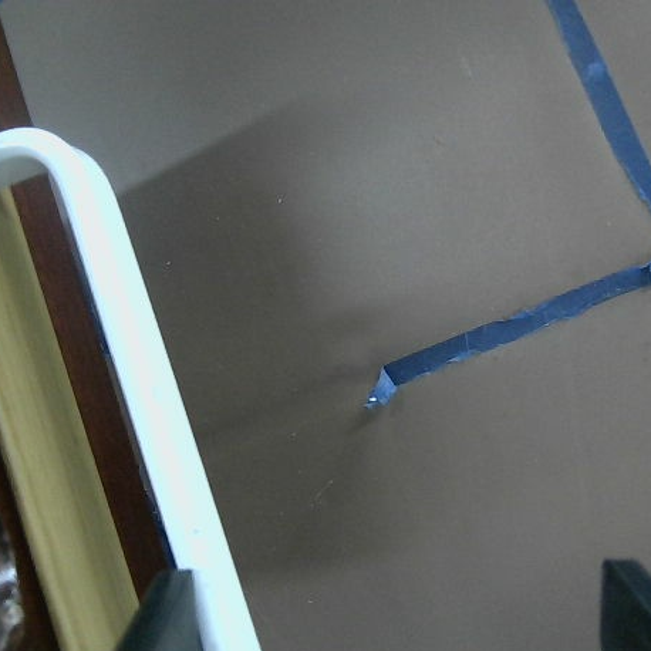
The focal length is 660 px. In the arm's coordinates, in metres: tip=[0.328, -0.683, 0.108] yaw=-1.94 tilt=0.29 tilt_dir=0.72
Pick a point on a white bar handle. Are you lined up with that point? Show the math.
White bar handle: pixel (17, 155)
Spot straight below the gripper: (448, 497)
Offset right in the picture ≈ -0.086 m
Offset up in the picture ≈ 0.105 m
Picture right, in the arm's axes = (cos(yaw), sin(yaw)) = (cos(-1.94), sin(-1.94)) = (-0.361, -0.933)
Picture up, in the arm's axes = (-sin(yaw), cos(yaw)) = (0.933, -0.361)
Move = offset right × picture right + offset up × picture up = -0.086 × (-0.361, -0.933) + 0.105 × (0.933, -0.361) = (0.129, 0.042) m
Goal = tip + move = (0.328, -0.683) + (0.129, 0.042) = (0.457, -0.641) m
Distance to move = √(0.129² + 0.042²) = 0.136 m
Lined up (within 0.02 m)? 0.136 ≥ 0.02, so no
